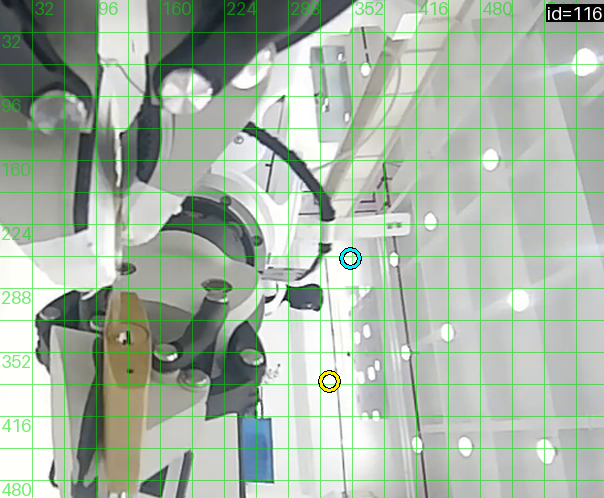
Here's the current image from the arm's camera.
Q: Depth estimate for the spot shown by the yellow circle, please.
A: 19.2 feet.
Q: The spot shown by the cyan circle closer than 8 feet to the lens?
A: No.
